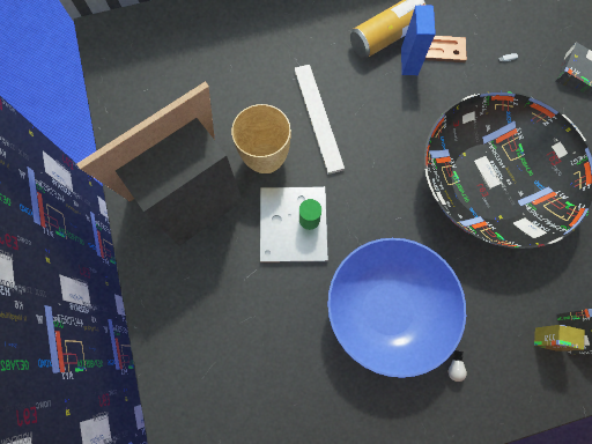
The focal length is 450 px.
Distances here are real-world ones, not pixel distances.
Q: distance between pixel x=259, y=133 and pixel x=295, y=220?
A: About 6.0 inches
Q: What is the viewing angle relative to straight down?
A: About 17°
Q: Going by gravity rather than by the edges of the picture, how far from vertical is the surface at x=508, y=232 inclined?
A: About 49°
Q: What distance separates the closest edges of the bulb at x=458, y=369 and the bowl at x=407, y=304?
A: About 1.2 inches
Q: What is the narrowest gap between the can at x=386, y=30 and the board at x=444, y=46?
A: About 0.5 inches
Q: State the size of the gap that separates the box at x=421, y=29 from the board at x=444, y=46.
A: About 0.3 inches
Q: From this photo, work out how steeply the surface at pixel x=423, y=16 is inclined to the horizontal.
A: About 0°
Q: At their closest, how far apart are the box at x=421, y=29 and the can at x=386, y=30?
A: About 0.3 inches
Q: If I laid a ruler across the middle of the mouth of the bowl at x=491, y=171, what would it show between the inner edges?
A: About 9.6 inches
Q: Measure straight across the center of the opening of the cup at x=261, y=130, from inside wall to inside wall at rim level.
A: About 3.2 inches
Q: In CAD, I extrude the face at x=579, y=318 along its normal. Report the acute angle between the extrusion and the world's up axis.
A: About 64°
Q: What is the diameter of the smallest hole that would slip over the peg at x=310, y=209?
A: About 1.3 inches
